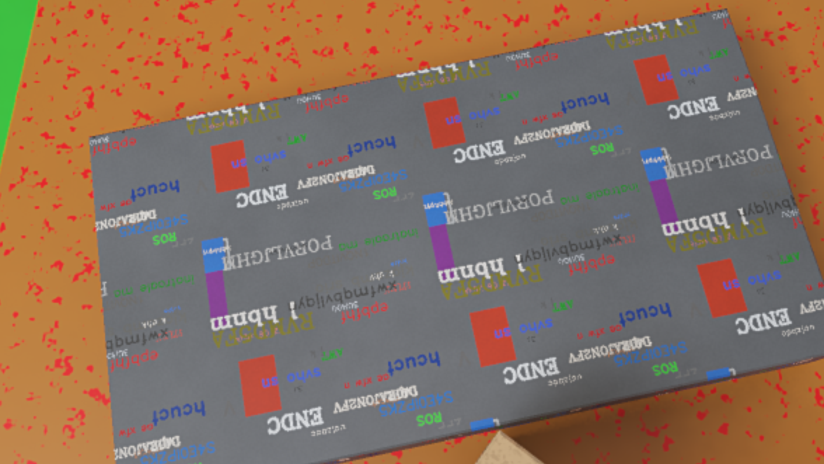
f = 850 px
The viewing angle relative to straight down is 16°.
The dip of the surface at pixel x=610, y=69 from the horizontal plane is 0°.
